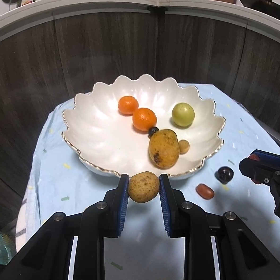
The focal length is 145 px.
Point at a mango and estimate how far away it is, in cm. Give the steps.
Location: (164, 148)
Endpoints: (148, 149), (179, 149)
Span in pixels = 179 − 148 = 31 px
True span ≈ 4.7 cm
Depth = focal length × true span ÷ span in pixels = 145 × 4.7 ÷ 31 = 22.0 cm
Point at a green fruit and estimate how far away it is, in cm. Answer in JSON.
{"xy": [183, 114], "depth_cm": 26.7}
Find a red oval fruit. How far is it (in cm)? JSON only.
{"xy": [204, 191], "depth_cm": 18.9}
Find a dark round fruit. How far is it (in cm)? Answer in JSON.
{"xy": [224, 175], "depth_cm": 20.1}
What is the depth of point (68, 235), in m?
0.060
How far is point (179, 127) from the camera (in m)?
0.293
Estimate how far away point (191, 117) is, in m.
0.272
